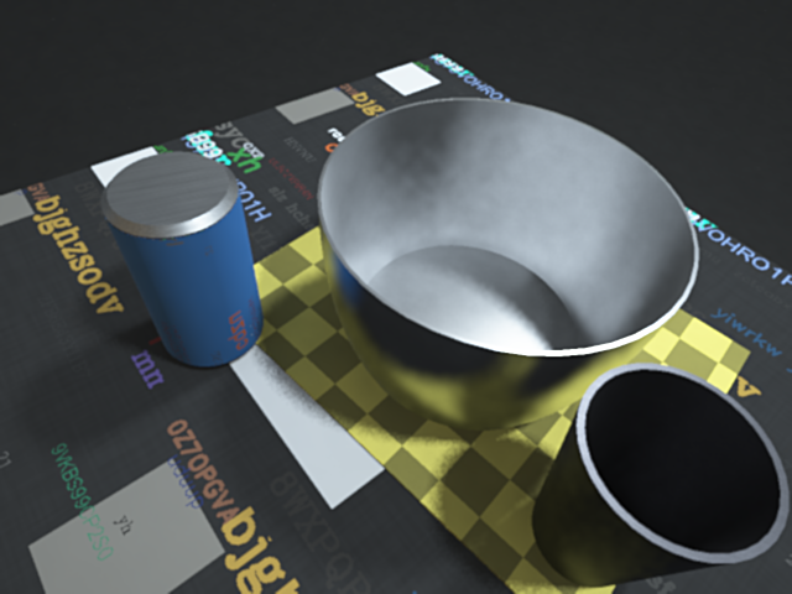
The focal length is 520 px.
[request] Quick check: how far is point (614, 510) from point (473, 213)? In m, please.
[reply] About 0.262m
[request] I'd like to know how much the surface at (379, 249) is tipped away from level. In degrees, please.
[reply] About 71°
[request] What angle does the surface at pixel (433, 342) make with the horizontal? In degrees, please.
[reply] About 89°
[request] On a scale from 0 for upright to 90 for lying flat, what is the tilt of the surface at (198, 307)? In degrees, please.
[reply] About 0°
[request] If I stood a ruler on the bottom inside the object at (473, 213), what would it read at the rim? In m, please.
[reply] About 0.116m
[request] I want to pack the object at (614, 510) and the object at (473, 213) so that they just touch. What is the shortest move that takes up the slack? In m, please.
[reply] About 0.006m
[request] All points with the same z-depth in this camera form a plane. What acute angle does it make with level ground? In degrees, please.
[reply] About 40°
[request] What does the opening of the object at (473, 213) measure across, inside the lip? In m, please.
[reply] About 0.200m
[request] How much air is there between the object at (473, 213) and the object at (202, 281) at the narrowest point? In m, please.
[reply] About 0.040m
